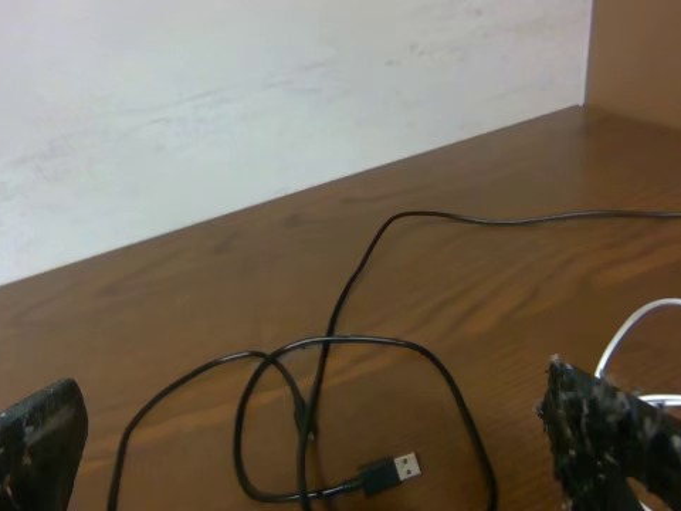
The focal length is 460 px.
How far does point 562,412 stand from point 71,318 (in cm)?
48.9

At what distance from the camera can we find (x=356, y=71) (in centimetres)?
57.0

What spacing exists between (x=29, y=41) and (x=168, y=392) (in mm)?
394

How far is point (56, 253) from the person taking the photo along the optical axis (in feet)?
1.82

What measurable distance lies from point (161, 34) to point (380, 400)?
44.0cm

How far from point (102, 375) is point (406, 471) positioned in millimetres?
265

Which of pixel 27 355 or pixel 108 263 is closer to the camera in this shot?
pixel 27 355

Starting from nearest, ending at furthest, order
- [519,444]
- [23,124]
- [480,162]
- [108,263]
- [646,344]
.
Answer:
[519,444]
[646,344]
[23,124]
[108,263]
[480,162]

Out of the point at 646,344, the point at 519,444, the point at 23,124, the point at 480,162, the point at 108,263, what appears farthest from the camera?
the point at 480,162

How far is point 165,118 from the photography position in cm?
52.3

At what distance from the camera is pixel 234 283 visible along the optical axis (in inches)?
18.22

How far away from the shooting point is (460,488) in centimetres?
25.3

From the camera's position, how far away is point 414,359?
0.34 metres

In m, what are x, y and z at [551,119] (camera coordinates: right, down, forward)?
(0.298, -0.193, 0.680)

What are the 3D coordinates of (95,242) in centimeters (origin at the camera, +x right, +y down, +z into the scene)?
(-31.4, -1.7, 56.5)

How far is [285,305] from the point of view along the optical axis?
41.6cm

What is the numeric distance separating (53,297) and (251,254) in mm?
238

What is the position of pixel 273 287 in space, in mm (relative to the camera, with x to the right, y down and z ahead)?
(-66, 31, 444)

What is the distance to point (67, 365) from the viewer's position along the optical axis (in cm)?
39.3

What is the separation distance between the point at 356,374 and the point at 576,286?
0.618ft

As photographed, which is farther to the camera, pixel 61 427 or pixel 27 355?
pixel 27 355

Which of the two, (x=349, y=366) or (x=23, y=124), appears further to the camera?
(x=23, y=124)

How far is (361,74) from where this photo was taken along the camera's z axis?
22.57 inches
